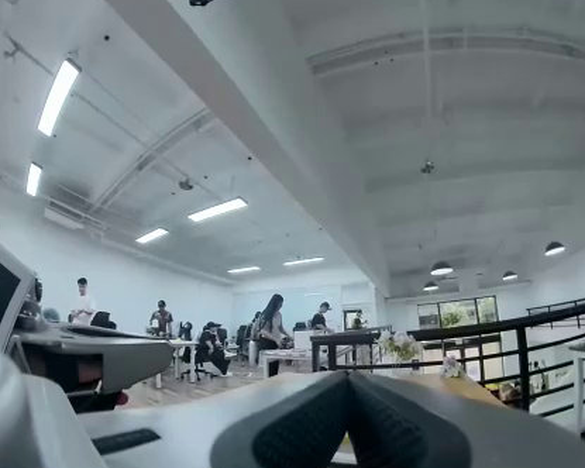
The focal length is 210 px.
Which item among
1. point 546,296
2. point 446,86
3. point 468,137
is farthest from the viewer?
point 546,296

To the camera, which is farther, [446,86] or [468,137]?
[468,137]

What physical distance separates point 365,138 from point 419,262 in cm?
410.4

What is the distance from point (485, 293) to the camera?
3.836m

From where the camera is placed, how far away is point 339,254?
5.933 m

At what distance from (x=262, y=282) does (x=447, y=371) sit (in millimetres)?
6126

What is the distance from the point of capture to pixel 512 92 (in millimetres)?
1462

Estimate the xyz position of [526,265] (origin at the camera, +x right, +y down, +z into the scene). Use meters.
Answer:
(6.291, 0.669, 3.574)

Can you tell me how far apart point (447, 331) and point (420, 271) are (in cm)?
477.9

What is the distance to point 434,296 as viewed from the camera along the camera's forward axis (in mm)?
4484

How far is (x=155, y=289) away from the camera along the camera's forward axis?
5.315 meters

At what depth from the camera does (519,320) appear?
2.556 feet

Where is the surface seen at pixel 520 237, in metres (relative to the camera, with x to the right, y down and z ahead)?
(6.211, -0.133, 3.800)

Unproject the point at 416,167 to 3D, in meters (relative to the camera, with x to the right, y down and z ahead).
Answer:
(1.899, -1.129, 2.965)

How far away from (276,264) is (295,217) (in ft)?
7.666

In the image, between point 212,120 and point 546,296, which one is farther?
point 546,296

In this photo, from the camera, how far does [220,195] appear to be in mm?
4041

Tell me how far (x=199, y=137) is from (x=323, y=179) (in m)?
1.937

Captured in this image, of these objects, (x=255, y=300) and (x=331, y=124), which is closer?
(x=331, y=124)

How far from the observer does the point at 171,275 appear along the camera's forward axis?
5.764 meters

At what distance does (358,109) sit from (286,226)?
3.230 meters

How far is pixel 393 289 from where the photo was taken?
16.945 feet

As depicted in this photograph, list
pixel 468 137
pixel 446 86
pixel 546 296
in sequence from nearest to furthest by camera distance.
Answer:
pixel 446 86 → pixel 468 137 → pixel 546 296
